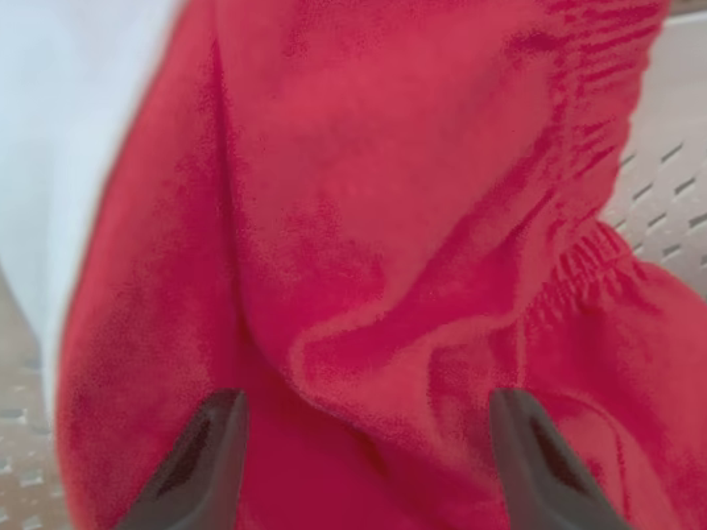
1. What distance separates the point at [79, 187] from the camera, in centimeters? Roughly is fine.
8 centimeters
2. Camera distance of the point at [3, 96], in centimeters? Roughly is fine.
8 centimeters
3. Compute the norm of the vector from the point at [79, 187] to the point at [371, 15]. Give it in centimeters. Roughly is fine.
4 centimeters
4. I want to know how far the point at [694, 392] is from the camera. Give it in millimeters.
138 millimeters
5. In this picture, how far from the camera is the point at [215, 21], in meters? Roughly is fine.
0.08 meters
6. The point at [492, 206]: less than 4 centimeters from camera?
no
